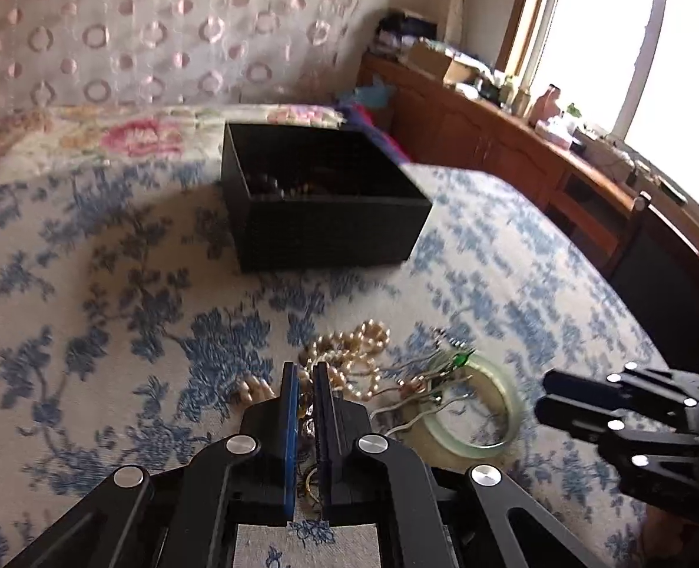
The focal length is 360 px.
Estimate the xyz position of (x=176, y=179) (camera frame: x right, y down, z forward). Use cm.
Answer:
(-15.0, -9.3, 28.4)

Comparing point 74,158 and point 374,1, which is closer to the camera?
point 74,158

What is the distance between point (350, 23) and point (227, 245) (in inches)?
86.36

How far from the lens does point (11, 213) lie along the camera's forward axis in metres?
0.198

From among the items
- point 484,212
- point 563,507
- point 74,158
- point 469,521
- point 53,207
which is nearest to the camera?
point 469,521

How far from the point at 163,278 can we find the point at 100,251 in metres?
0.056

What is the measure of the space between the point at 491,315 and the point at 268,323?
0.548 feet

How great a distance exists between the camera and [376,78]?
194.5 centimetres

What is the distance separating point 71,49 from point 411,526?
2173mm

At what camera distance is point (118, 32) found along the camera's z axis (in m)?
1.234

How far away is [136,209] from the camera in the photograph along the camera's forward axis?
24.2 cm

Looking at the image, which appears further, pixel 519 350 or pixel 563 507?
pixel 519 350

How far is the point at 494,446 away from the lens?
17.4cm

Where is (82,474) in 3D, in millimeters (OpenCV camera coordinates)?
(-113, 84, 109)

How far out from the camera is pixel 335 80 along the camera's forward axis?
2.026m

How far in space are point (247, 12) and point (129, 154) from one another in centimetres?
130.6

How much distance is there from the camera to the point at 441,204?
1.234ft

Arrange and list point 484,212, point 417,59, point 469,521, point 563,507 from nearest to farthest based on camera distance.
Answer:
point 469,521, point 563,507, point 484,212, point 417,59

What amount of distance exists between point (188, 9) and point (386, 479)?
2112 millimetres

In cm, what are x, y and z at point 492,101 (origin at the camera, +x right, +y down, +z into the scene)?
(76.4, -92.7, 160.1)

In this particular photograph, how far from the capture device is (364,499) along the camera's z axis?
0.068 m

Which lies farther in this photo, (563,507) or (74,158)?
(74,158)

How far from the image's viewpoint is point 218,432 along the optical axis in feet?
0.486
